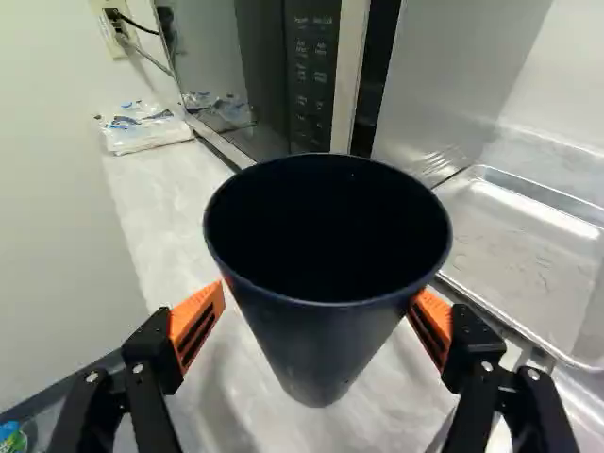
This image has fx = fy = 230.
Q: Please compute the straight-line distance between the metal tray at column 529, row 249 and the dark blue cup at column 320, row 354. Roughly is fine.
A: That's roughly 36 cm.
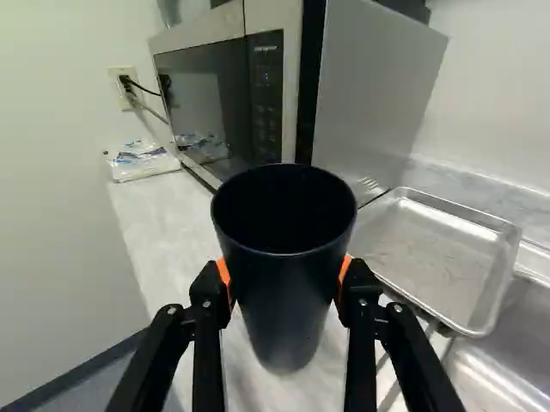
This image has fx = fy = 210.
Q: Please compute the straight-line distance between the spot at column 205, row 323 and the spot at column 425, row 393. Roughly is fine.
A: That's roughly 11 cm.
